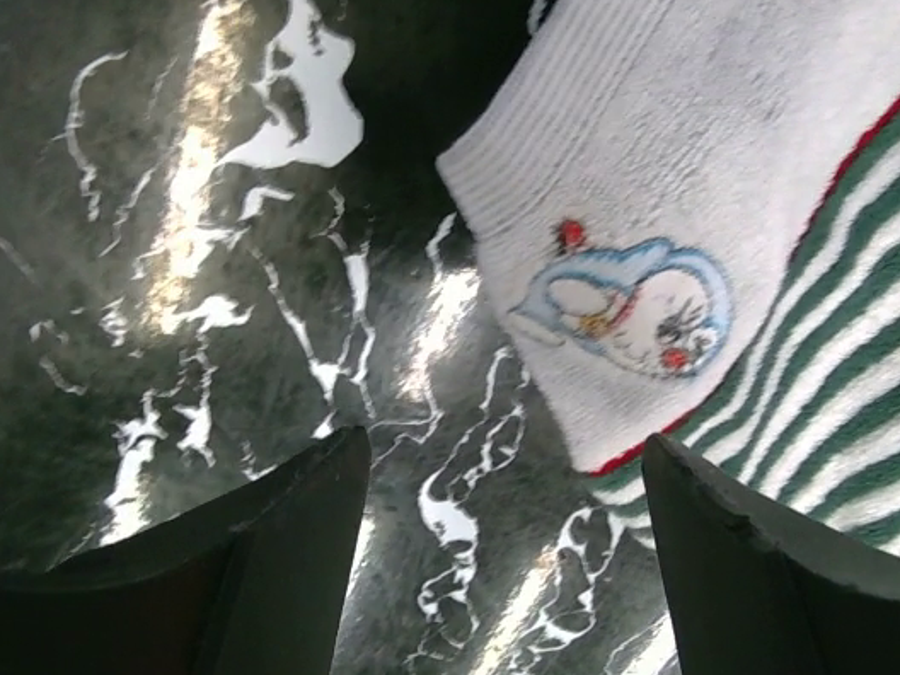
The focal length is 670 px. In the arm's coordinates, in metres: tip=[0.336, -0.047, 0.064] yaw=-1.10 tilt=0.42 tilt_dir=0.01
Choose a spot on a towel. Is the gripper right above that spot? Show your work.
Towel: at (752, 188)
Spot straight below the gripper: (472, 343)
Error right in the picture: about 0.056 m
Error up in the picture: about 0.055 m
Picture right, in the arm's axes = (cos(yaw), sin(yaw)) = (cos(-1.10), sin(-1.10)) = (0.454, -0.891)
Picture up, in the arm's axes = (-sin(yaw), cos(yaw)) = (0.891, 0.454)
Move = error right * picture right + error up * picture up = 0.056 * (0.454, -0.891) + 0.055 * (0.891, 0.454) = (0.074, -0.025) m
New position = tip + move = (0.336, -0.047) + (0.074, -0.025) = (0.410, -0.072) m
Distance to move = sqrt(0.074^2 + (-0.025)^2) = 0.078 m
Lined up (within 0.02 m)? 0.078 >= 0.02, so no
